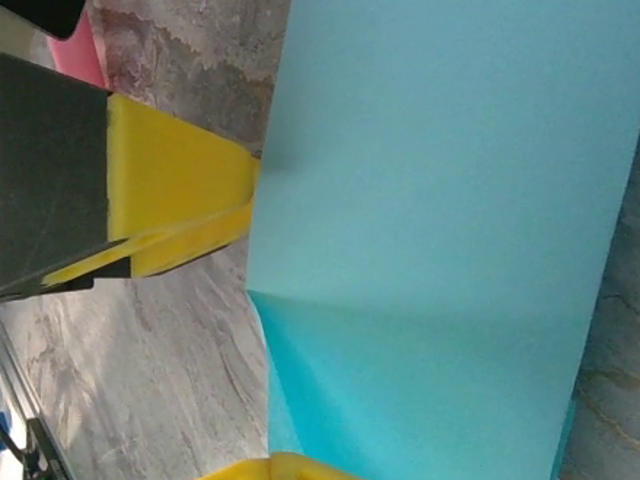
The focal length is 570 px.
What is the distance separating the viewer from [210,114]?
0.248m

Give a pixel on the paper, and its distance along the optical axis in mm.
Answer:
[452, 167], 137 mm

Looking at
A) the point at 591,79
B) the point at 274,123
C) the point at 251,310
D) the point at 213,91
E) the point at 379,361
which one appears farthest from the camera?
the point at 213,91

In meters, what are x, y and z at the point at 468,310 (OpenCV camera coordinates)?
(0.033, 0.016, 0.132)

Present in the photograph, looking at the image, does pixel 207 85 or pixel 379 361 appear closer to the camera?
pixel 379 361

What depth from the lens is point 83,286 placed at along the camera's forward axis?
20.4 centimetres

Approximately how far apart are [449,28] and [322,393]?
10.0 cm

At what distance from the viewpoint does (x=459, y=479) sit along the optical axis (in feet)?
0.435

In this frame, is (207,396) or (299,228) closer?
(299,228)

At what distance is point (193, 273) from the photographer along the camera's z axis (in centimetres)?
26.2

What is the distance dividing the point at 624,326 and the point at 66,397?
0.421 m

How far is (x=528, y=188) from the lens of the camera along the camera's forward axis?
0.125 m

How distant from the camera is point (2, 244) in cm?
13.3

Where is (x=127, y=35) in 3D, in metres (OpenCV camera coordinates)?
(-0.111, -0.117, 0.323)

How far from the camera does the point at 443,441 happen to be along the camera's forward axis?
0.445 ft

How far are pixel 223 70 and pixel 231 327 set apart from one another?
0.354ft

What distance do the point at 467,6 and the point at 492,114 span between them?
26 millimetres

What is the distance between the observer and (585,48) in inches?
4.69
